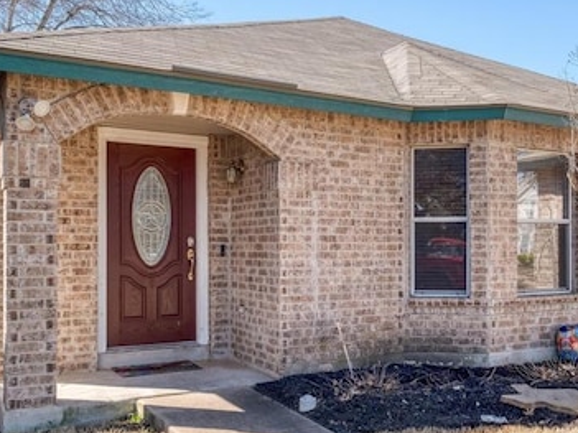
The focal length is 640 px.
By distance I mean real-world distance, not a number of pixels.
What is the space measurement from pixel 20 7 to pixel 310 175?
15911 mm

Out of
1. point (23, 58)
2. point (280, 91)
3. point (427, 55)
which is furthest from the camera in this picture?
point (427, 55)

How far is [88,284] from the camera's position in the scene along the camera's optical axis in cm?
703

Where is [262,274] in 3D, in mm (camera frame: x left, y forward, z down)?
(264, 6859, 612)

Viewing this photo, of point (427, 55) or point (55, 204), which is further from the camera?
point (427, 55)

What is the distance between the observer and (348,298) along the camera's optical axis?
6.85 m

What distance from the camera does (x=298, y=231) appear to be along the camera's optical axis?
661 centimetres

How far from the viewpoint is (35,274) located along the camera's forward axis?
17.5 ft

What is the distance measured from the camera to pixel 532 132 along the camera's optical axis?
23.9ft

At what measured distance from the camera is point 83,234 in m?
7.01

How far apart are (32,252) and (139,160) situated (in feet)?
7.33

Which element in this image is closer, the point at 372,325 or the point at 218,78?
the point at 218,78

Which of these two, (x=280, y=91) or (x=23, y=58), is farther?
(x=280, y=91)

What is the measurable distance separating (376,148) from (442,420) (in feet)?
10.5

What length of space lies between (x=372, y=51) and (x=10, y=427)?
6.47 m

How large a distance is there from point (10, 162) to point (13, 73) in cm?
69

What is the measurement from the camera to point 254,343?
7.02m

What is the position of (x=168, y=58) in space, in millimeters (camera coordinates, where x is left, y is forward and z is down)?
(1062, 6085, -1423)

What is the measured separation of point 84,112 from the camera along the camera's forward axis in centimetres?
563

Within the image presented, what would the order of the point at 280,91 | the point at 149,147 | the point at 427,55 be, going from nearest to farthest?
the point at 280,91
the point at 149,147
the point at 427,55

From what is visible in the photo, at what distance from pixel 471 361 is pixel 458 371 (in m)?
0.33

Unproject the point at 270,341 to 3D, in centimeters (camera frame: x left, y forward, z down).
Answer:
(18, 666, 129)

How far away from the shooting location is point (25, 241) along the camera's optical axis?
17.4ft
